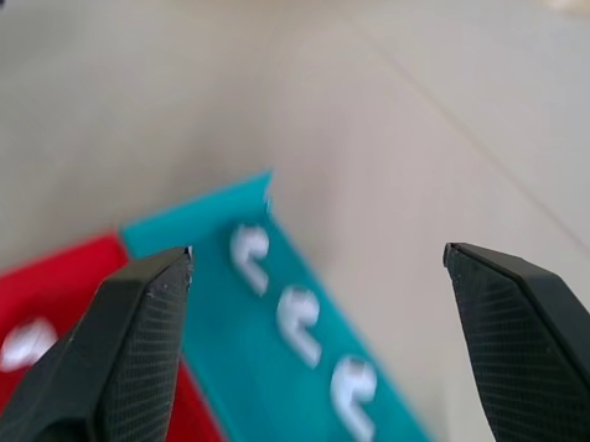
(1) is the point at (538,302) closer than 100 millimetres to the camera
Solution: Yes.
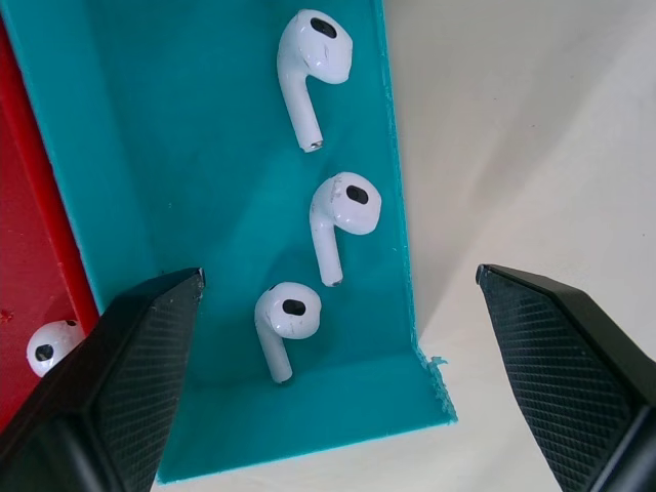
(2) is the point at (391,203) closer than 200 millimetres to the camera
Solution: Yes.
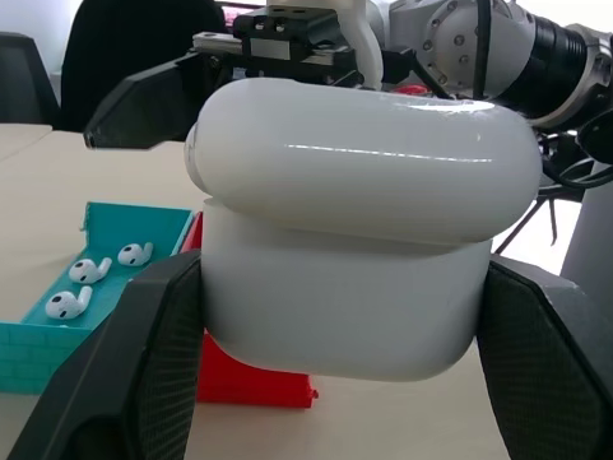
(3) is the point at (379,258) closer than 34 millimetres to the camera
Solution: No.
